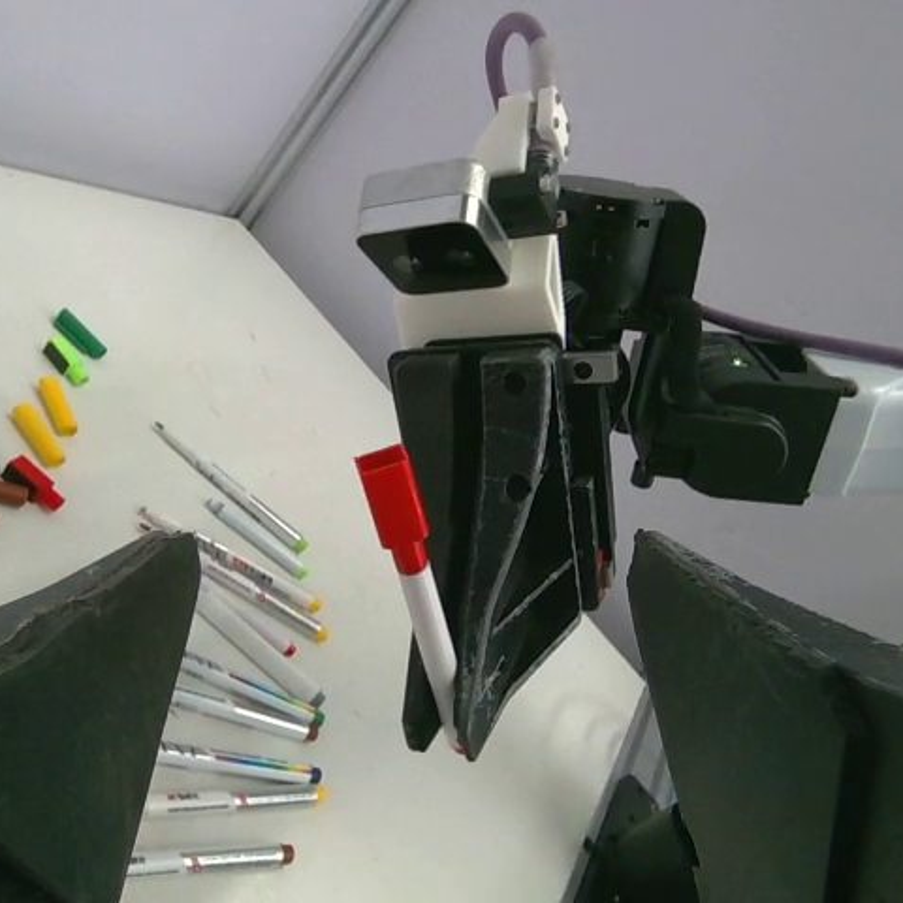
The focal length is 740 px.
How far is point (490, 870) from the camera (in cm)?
43.2
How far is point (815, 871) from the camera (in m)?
0.079
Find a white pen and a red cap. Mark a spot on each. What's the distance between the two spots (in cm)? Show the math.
White pen: pixel (209, 471), depth ≈ 51.0 cm
Red cap: pixel (384, 471), depth ≈ 18.7 cm
Gap in the image plane ≈ 13.2 cm
Depth gap = 51.0 - 18.7 = 32.3 cm
Distance = √(gap in the image plane² + depth gap²) = √(13.2² + 32.3²) = 34.9 cm
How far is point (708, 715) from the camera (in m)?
0.108
